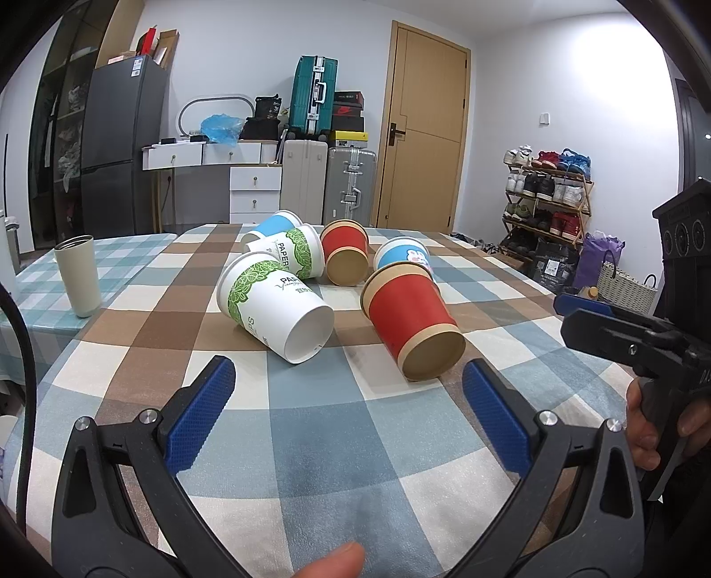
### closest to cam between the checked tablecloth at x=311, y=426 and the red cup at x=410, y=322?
the checked tablecloth

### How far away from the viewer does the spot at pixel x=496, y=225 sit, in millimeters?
2763 mm

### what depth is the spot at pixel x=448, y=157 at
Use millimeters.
3074 mm

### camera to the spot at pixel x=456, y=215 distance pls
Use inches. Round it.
135 in

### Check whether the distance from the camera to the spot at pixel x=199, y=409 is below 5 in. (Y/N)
Y

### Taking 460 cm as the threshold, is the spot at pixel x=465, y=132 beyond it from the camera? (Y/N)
N

